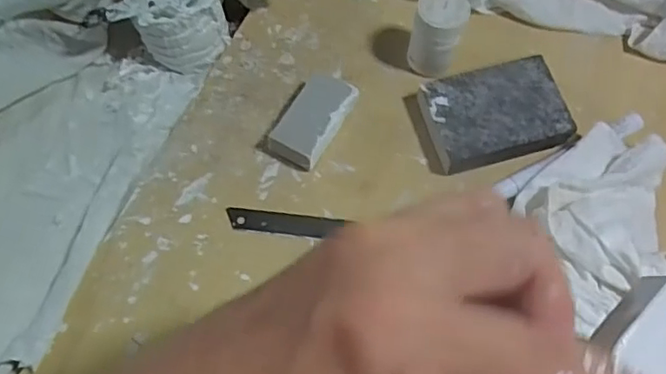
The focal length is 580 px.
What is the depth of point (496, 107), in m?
0.419
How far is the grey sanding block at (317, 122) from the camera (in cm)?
42.7
